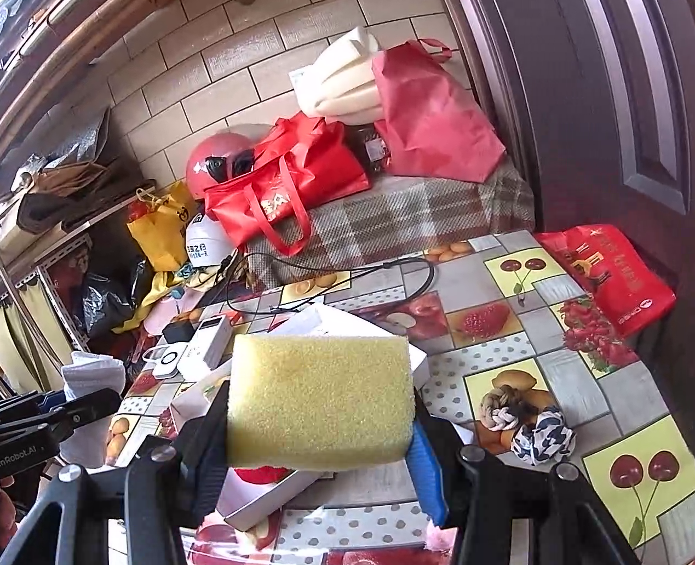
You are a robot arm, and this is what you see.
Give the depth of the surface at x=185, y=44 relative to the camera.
0.843 metres.

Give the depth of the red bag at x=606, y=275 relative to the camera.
0.563 metres.

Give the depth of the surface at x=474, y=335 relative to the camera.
0.443 metres.

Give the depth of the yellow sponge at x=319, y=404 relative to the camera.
0.092 metres.

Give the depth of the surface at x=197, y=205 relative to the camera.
1.006 metres.

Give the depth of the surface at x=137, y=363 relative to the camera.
0.973 metres.

